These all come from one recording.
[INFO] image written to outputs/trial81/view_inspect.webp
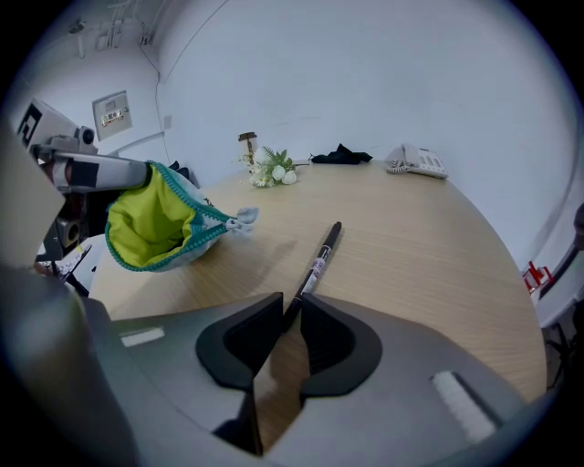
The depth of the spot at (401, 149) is 17 inches.
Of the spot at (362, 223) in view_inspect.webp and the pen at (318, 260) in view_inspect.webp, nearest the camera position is the pen at (318, 260) in view_inspect.webp.
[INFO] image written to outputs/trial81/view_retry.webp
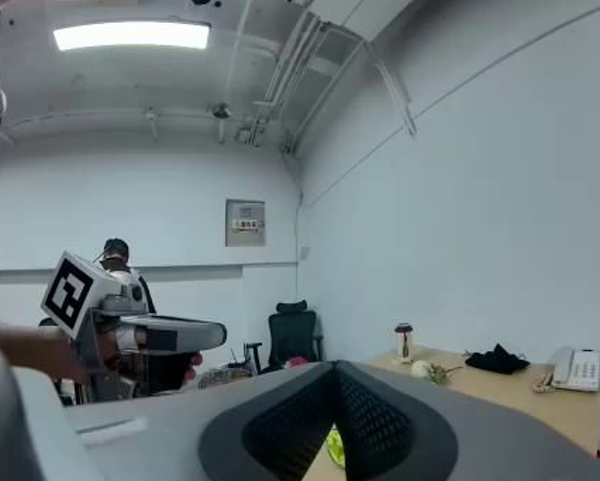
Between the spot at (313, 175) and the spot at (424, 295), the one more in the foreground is the spot at (424, 295).
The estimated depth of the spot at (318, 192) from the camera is 98 inches.
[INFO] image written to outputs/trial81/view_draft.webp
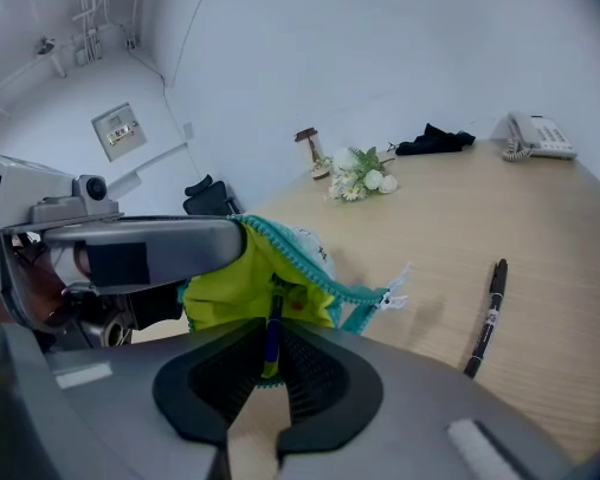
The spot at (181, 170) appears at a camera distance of 73 inches.
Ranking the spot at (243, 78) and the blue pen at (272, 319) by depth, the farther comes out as the spot at (243, 78).
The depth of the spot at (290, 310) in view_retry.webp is 98 inches.
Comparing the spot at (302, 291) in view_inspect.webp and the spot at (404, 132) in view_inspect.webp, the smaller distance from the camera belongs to the spot at (302, 291) in view_inspect.webp.
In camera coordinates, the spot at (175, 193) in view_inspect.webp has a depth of 4 inches.
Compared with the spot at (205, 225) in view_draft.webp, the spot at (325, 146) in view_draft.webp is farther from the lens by 31 inches.
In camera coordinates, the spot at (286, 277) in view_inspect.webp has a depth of 5 inches.
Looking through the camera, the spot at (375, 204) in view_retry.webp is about 60 inches away.
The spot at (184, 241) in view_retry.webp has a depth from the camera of 94 inches.
